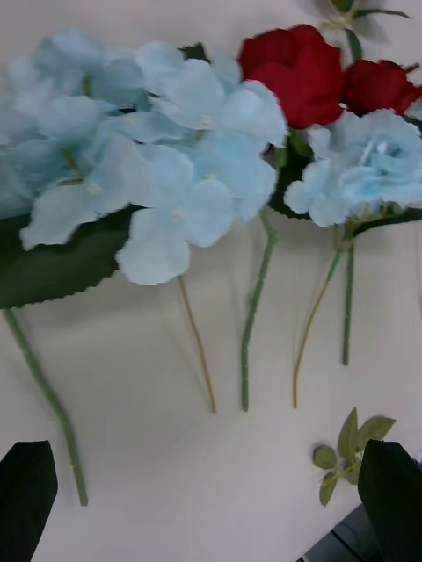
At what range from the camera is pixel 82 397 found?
0.805 feet

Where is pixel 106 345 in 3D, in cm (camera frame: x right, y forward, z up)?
(-7.4, 25.0, -4.7)

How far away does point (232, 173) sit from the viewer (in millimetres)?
181

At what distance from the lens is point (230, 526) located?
34.1 cm

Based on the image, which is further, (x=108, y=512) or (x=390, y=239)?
(x=390, y=239)

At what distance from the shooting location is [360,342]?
0.414 m

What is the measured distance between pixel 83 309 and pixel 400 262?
0.390m

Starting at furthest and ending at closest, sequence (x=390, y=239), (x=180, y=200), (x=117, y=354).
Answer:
(x=390, y=239) → (x=117, y=354) → (x=180, y=200)

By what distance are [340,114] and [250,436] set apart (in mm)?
298

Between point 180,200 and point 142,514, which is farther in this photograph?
point 142,514

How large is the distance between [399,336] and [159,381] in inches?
13.75

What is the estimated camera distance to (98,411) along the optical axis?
254 millimetres

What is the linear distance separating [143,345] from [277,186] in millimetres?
164

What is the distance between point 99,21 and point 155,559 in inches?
16.52

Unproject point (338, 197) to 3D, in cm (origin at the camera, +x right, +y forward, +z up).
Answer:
(9.6, 25.5, 6.3)

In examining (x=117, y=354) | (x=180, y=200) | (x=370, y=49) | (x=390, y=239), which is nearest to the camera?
(x=180, y=200)

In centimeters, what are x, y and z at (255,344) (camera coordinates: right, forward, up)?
(4.4, 32.6, -6.0)

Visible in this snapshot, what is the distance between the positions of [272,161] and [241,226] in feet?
0.198

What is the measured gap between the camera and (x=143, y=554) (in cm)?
29.1

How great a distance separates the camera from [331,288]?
37.3cm

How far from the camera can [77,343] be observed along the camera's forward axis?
239mm

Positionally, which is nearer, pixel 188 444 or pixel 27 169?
pixel 27 169

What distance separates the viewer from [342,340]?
1.299 feet
